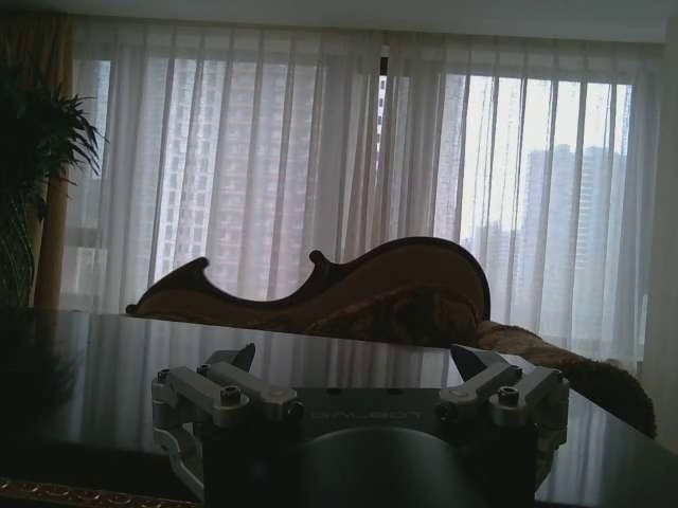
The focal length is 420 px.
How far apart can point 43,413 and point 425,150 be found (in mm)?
2463

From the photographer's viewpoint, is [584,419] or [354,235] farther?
[354,235]

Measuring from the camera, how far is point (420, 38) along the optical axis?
252.8 cm

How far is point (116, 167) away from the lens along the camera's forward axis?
2.598m

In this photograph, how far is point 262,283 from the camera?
253.1 cm

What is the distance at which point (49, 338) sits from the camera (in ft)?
1.755

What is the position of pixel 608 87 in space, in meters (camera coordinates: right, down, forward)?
(1.630, -1.012, 2.443)

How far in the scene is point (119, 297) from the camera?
258.0cm

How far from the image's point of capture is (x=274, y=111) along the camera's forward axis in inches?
100.24

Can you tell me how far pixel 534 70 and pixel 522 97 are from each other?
182mm

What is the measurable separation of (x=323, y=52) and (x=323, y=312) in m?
1.668

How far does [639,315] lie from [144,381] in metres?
2.824

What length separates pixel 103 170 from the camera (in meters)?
2.603

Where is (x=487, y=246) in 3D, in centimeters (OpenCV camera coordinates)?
(91.5, -6.4, 247.4)

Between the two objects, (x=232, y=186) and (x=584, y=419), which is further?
(x=232, y=186)

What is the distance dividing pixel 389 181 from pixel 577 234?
1156mm

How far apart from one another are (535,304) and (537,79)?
134.9cm

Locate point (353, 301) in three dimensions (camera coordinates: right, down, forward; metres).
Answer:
(0.081, 0.195, 1.824)

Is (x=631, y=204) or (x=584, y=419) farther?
(x=631, y=204)

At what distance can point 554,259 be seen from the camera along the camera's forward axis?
2.437 meters

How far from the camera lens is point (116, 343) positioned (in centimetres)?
53.4
